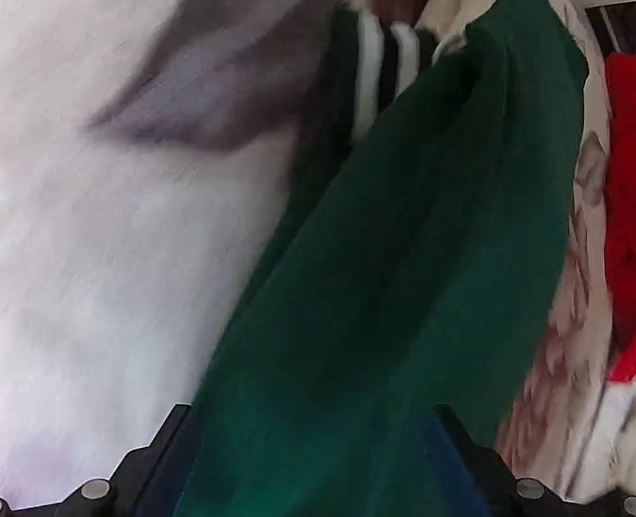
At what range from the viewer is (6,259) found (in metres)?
0.136

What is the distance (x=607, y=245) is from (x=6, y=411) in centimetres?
89.4

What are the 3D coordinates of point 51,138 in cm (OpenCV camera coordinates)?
(-12.2, -6.0, 14.7)

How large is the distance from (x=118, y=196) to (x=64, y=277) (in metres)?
0.046

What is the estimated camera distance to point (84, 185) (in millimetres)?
159

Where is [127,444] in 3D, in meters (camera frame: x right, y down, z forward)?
(-0.099, 0.093, 0.169)

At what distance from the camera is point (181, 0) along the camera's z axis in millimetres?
178

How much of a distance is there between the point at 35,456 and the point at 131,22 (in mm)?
224

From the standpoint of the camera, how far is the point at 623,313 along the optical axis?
0.659 metres

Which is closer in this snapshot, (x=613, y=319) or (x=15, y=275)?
(x=15, y=275)

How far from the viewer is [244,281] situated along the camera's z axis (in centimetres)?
21.1

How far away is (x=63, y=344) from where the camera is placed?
0.153 m

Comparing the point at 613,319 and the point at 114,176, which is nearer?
the point at 114,176

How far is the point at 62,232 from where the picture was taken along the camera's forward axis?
153mm

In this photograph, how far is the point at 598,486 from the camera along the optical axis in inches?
25.52

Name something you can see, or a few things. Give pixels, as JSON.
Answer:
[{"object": "green garment", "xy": [411, 253]}]

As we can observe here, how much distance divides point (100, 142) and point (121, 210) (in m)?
0.035
